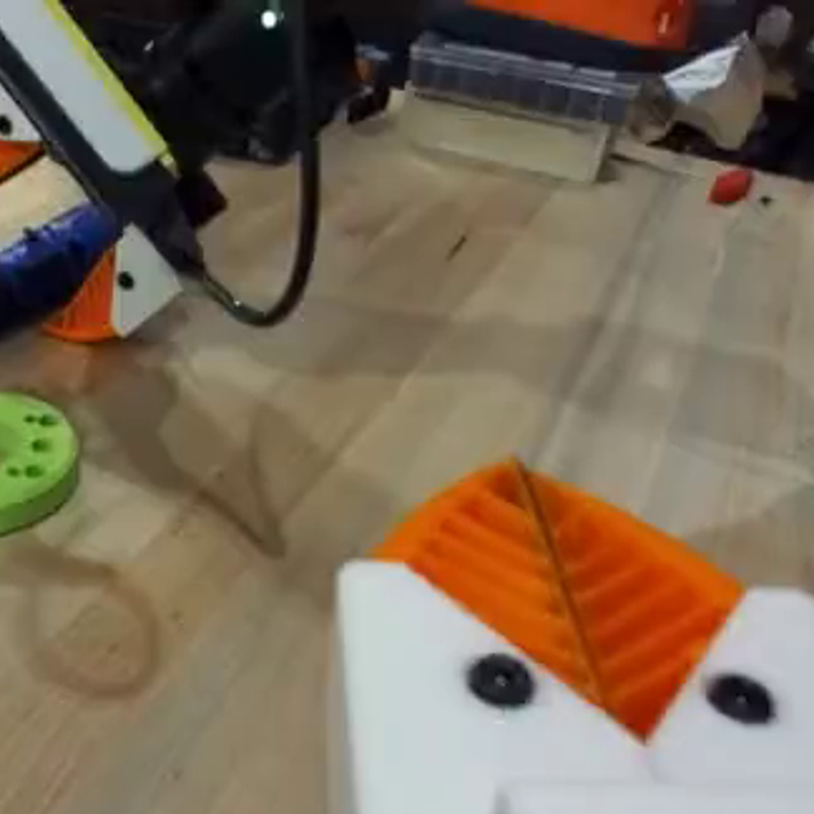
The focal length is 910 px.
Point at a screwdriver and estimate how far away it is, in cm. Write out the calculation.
Position in the image: (16, 277)
Edge pixels: (1, 250), (39, 320)
Apparent size = √((39 - 1)² + (320 - 250)²) = 80 px
Actual size ≈ 4.5 cm
Depth = focal length · actual size / apparent size = 910 · 4.5 / 80 = 51.2 cm
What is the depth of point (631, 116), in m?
0.870
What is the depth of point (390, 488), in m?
0.453
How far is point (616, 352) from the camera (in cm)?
57.7
